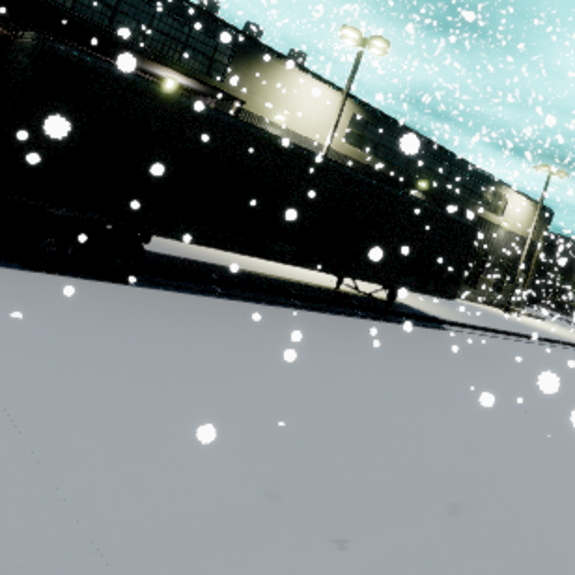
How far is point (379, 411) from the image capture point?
9.63m

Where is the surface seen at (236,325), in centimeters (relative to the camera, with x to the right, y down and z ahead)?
(-87, 62, 1219)

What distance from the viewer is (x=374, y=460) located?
25.3 feet

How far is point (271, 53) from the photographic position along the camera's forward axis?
76.9ft

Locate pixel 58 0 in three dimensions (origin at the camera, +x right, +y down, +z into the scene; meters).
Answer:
(-7.03, -9.00, 18.62)

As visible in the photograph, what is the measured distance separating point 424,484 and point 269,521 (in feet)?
8.19

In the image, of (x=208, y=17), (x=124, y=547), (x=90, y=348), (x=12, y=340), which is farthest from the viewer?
(x=208, y=17)

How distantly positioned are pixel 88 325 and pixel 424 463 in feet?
16.6

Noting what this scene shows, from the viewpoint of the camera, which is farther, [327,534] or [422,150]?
[422,150]

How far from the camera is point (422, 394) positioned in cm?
1144

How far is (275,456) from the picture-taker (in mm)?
6974

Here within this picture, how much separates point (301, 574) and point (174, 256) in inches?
469

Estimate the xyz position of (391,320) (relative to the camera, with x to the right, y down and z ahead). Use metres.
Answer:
(3.38, 0.93, 19.09)

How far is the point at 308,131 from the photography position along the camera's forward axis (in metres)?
26.0

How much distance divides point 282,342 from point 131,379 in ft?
14.8

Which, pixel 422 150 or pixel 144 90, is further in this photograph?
pixel 422 150

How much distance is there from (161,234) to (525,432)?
7992 millimetres

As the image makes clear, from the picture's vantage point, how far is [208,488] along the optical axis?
592 cm

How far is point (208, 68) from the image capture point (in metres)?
22.3

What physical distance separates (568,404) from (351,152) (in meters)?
16.5

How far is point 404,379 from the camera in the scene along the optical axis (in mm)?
12115

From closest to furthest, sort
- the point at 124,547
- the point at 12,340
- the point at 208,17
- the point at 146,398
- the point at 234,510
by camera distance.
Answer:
1. the point at 124,547
2. the point at 234,510
3. the point at 146,398
4. the point at 12,340
5. the point at 208,17
